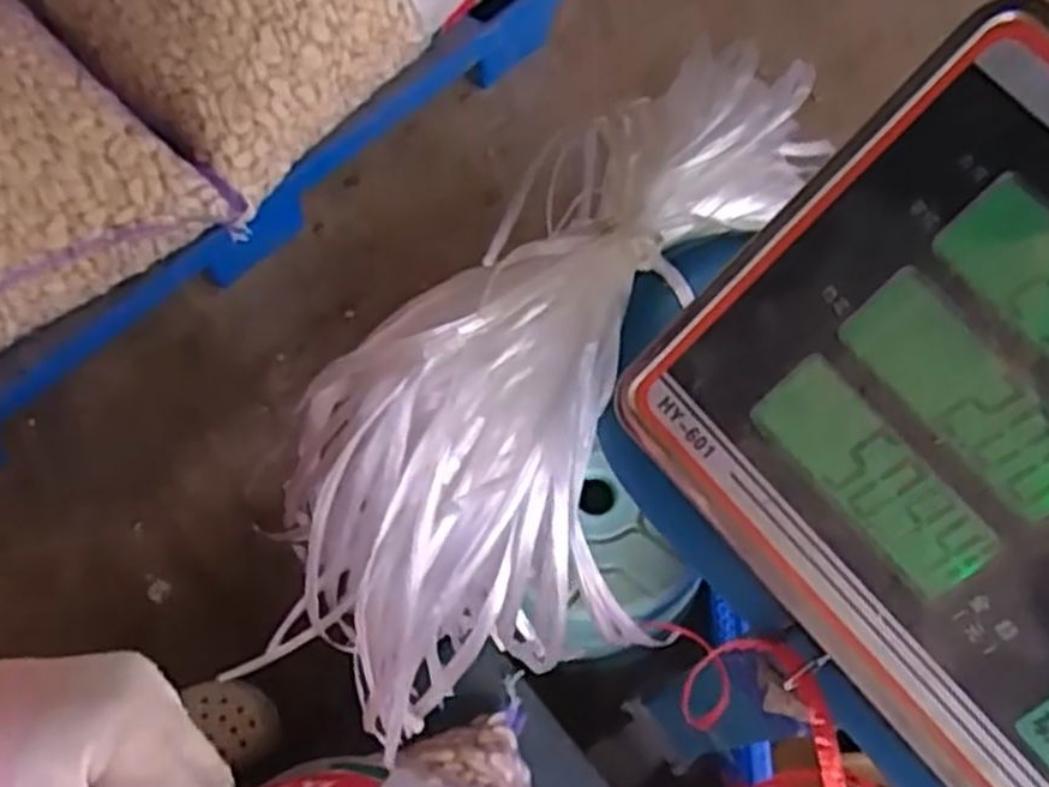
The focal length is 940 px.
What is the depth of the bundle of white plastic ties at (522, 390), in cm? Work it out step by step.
Edge pixels: (633, 101), (388, 762)
Physical size ≈ 28.8 cm
Size in pixels = √((633 - 388)² + (762 - 101)²) = 705 px
Depth = focal length × physical size / size in pixels = 940 × 28.8 / 705 = 38.4 cm
